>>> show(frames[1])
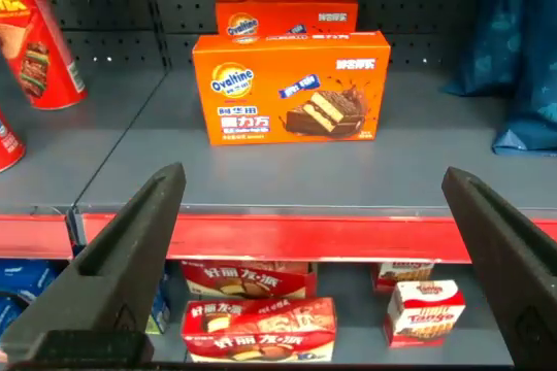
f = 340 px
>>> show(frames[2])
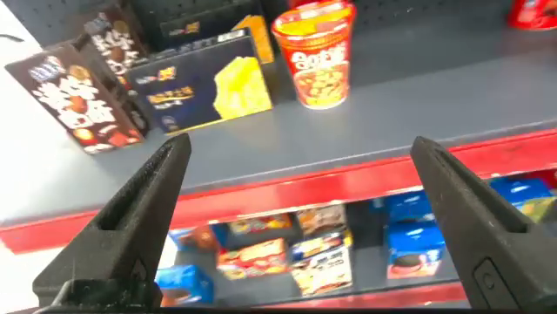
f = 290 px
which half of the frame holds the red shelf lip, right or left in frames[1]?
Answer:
left
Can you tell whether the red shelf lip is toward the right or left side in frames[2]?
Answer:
right
